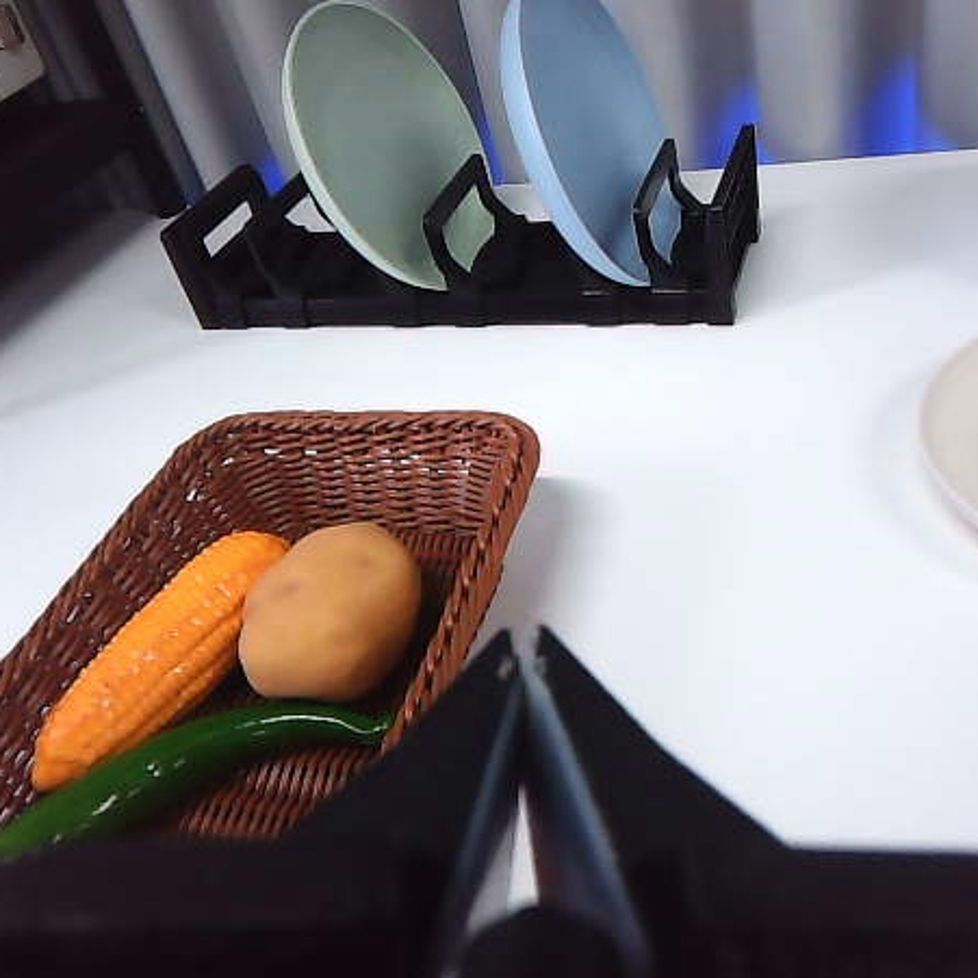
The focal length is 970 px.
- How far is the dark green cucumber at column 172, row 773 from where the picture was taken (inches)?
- In this image, the depth of the dark green cucumber at column 172, row 773 is roughly 14.4 inches.
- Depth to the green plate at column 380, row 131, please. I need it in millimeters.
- The estimated depth of the green plate at column 380, row 131 from the camera is 670 millimeters.
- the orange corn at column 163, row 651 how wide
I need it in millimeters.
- The orange corn at column 163, row 651 is roughly 44 millimeters across.
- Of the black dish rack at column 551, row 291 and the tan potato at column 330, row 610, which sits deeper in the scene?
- Between the black dish rack at column 551, row 291 and the tan potato at column 330, row 610, the greater distance from the camera belongs to the black dish rack.
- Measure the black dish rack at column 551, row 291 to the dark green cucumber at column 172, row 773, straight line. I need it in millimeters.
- Going straight from the black dish rack at column 551, row 291 to the dark green cucumber at column 172, row 773 covers 387 millimeters.
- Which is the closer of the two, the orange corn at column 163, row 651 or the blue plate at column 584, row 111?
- Of the orange corn at column 163, row 651 and the blue plate at column 584, row 111, nearest the camera position is the orange corn.
